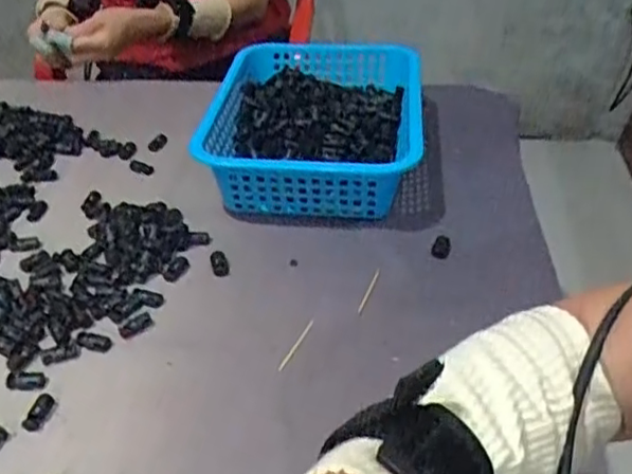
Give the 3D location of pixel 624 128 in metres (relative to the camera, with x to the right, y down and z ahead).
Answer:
(0.861, -0.303, 1.935)

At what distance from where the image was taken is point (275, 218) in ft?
2.267

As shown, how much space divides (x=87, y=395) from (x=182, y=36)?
0.691 meters

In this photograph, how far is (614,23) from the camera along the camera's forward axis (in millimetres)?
2104

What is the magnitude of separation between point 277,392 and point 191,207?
258mm

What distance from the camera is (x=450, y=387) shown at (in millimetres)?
262

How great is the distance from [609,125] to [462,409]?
5.869 feet

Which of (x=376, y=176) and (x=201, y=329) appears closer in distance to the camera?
(x=201, y=329)

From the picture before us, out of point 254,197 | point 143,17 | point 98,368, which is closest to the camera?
point 98,368

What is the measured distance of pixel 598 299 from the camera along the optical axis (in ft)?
1.014

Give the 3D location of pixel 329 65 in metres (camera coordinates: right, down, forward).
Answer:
(0.017, -0.210, 0.839)

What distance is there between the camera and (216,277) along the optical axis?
0.619 meters

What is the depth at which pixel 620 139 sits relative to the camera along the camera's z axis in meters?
1.927

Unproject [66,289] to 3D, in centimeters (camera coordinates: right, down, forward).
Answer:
(-22.0, 4.6, 59.9)

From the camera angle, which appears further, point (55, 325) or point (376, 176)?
point (376, 176)

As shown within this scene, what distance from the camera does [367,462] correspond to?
21.9cm

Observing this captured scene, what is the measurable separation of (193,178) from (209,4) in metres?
0.389

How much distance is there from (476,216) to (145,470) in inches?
18.34

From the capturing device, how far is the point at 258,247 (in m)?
0.652

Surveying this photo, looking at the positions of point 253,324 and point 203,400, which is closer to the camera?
point 203,400

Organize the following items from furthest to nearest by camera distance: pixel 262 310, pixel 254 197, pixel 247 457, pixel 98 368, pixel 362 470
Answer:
1. pixel 254 197
2. pixel 262 310
3. pixel 98 368
4. pixel 247 457
5. pixel 362 470

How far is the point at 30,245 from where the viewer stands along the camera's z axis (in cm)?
65.5

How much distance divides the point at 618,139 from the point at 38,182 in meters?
1.670
